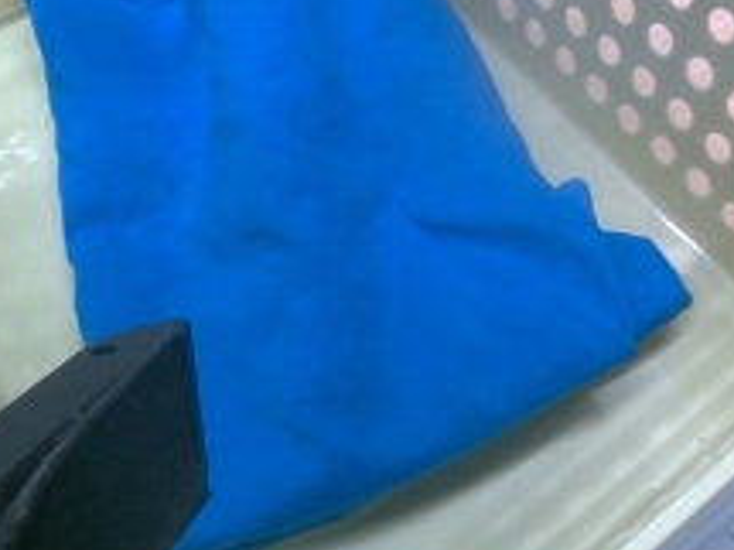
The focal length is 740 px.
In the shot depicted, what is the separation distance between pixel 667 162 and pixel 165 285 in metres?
0.151

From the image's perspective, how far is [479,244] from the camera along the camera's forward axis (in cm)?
20.7

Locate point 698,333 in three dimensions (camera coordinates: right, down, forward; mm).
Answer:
(97, 17, 207)

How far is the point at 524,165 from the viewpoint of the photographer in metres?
0.225

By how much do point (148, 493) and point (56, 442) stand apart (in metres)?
0.017

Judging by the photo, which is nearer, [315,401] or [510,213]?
[315,401]

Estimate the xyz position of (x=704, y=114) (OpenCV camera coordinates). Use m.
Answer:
(0.093, -0.044, 0.195)

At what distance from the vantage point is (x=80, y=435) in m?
0.071

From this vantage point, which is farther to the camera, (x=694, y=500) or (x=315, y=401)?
(x=315, y=401)

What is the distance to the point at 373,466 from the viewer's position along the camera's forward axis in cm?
17.2

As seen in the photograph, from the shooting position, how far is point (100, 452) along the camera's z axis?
74 millimetres

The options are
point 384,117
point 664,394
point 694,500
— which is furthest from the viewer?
point 384,117

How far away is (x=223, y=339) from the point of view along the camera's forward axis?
0.196m

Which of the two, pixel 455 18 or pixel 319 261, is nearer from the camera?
pixel 319 261

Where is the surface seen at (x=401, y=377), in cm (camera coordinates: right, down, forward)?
(0.9, 2.5, 18.4)

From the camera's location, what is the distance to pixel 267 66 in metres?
0.222

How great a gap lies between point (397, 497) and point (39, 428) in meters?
0.134

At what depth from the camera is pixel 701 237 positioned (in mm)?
219

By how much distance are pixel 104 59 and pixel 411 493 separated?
0.542ft

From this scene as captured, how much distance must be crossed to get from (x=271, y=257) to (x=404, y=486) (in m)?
0.069

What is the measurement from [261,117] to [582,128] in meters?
0.105

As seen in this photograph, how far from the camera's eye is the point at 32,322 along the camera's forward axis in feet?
0.731

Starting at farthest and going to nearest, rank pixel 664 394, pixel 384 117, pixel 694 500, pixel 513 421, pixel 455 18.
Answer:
1. pixel 455 18
2. pixel 384 117
3. pixel 664 394
4. pixel 513 421
5. pixel 694 500
